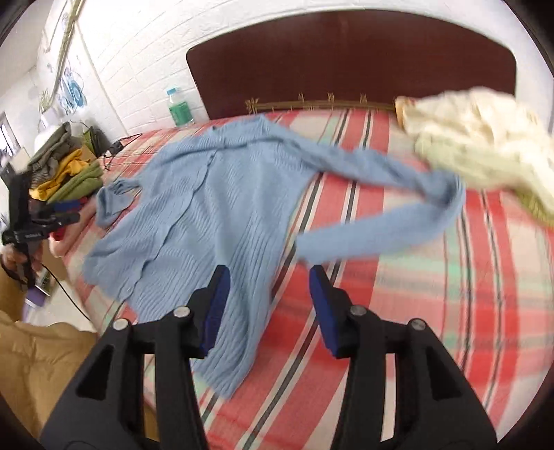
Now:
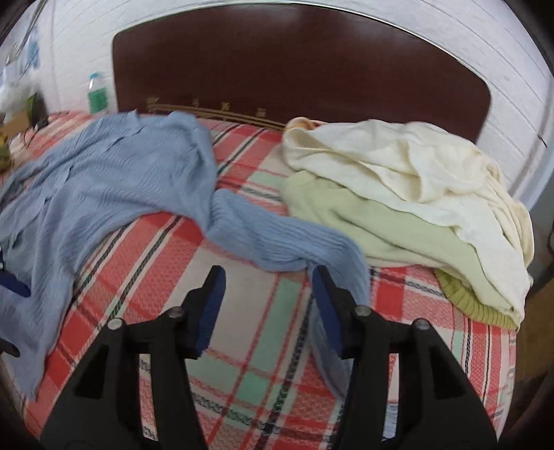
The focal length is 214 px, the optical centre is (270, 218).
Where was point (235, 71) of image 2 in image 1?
[335, 67]
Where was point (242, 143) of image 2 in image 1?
[359, 123]
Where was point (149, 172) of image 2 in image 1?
[303, 151]
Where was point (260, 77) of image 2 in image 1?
[357, 70]
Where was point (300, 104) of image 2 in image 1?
[393, 88]
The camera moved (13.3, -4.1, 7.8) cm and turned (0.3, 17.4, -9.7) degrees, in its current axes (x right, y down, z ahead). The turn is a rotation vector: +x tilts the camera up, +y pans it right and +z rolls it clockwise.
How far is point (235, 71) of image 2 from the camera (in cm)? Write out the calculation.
In image 1: (335, 67)
Lens distortion: too large to triangulate
Estimated depth ≈ 29.9 cm
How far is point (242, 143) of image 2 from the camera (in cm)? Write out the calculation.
In image 1: (359, 123)
Lens distortion: too large to triangulate
Estimated depth ≈ 33.1 cm
